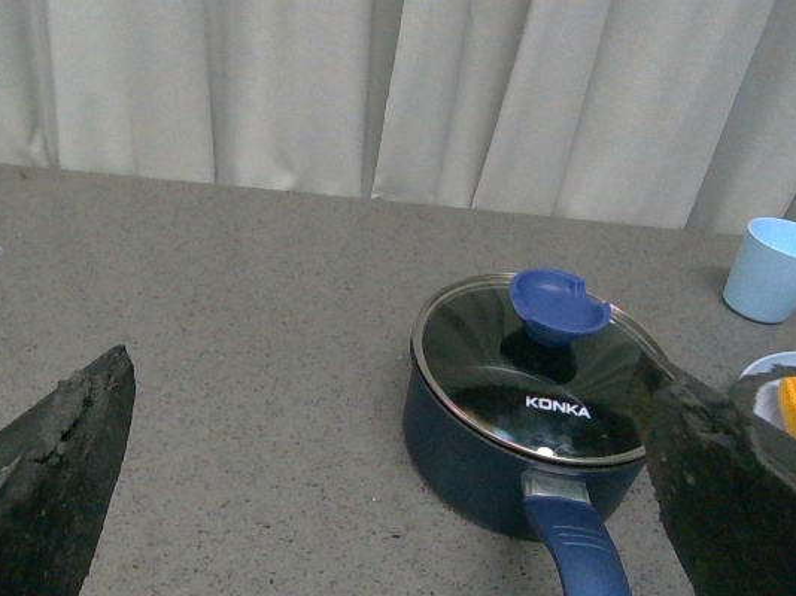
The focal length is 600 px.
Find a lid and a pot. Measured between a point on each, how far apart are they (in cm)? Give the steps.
Lid: pixel (553, 403), depth ≈ 34.4 cm
Pot: pixel (520, 432), depth ≈ 32.5 cm
Difference in the image plane ≈ 2.8 cm
Depth difference = 34.4 − 32.5 = 1.9 cm
Straight-line distance = √(difference in the image plane² + depth difference²) = √(2.8² + 1.9²) = 3.4 cm
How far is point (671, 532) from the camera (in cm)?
9.1
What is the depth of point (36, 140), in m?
0.748
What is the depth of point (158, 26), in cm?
63.9
